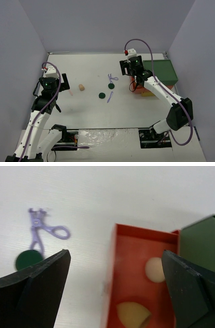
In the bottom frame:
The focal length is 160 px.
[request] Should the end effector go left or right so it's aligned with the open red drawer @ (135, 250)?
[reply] Right.
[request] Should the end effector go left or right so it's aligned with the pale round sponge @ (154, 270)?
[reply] Right.
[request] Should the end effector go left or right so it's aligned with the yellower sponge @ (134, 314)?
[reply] Right.
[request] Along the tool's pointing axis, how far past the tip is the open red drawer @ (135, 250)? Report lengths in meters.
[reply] Around 0.088 meters.
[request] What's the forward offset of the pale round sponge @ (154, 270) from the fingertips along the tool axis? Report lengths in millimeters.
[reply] Around 47 millimeters.
